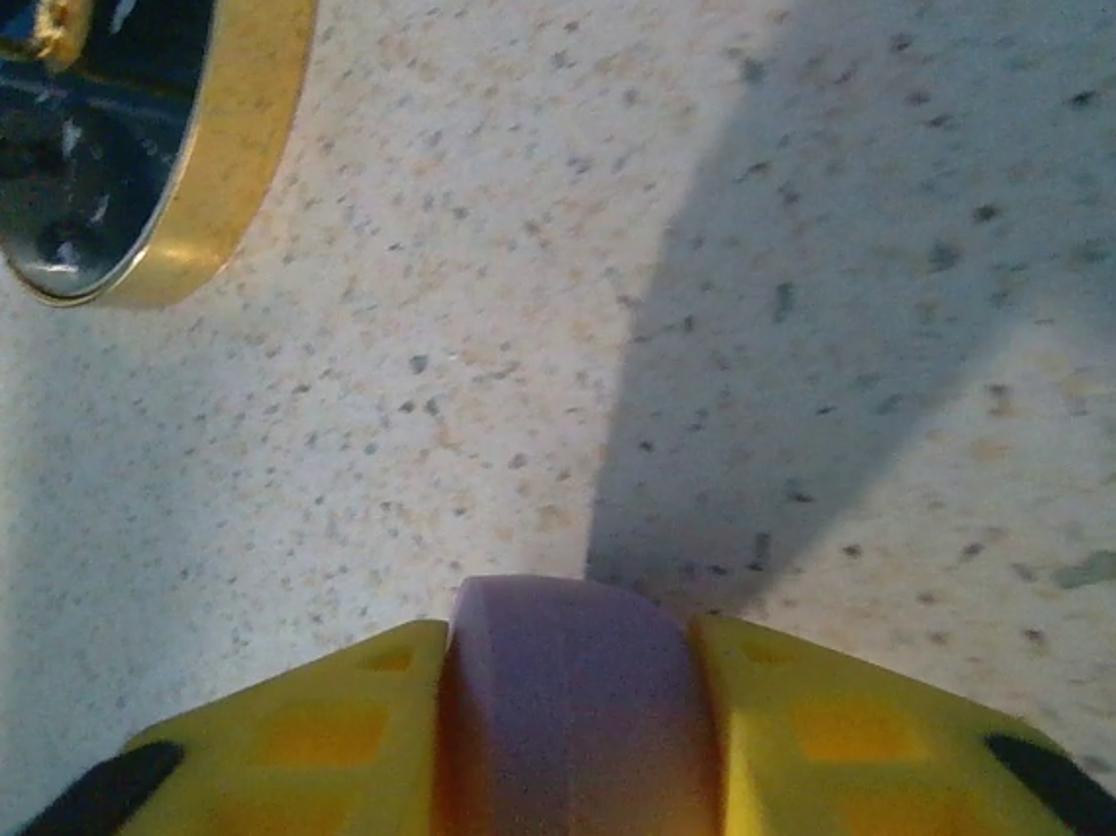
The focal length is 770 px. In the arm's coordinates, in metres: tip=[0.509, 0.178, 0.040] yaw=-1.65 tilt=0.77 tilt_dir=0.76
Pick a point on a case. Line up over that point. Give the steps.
Case: at (567, 701)
Going straight down, the gripper lands at: (680, 609)
Error right in the picture ≈ 0.008 m (as if seen from straight overhead; perspective puts the point's pixel left of the landing spot)
Error up in the picture ≈ 0.002 m
Picture right, in the arm's axes = (cos(yaw), sin(yaw)) = (cos(-1.65), sin(-1.65)) = (-0.079, -0.997)
Picture up, in the arm's axes = (-sin(yaw), cos(yaw)) = (0.997, -0.079)
Move = error right * picture right + error up * picture up = 0.008 * (-0.079, -0.997) + 0.002 * (0.997, -0.079) = (0.001, -0.008) m
Target = tip + move = (0.509, 0.178) + (0.001, -0.008) = (0.510, 0.170) m
Distance to move = sqrt(0.001^2 + (-0.008)^2) = 0.008 m
Already lined up (within 0.02 m)? 0.008 < 0.02, so yes
